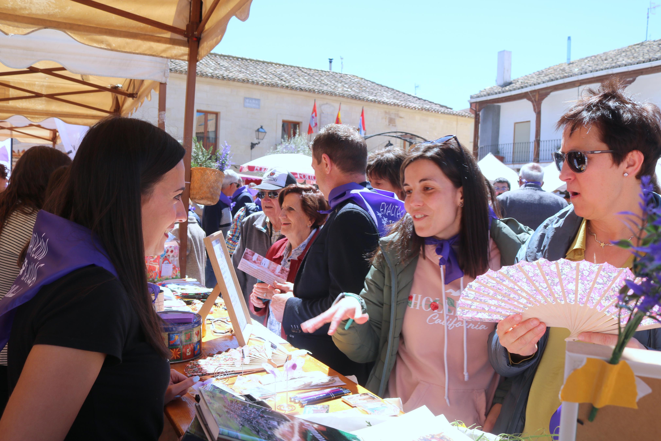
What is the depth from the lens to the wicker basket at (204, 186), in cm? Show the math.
Opposite edges: (207, 167), (207, 205)
Physical span across the line of sight ≈ 30.2 cm
Apparent span = 205 - 167 = 38 px
Focal length ≈ 450 px
Distance = focal length × physical span / apparent span = 450 × 30.2 / 38 = 357.6 cm
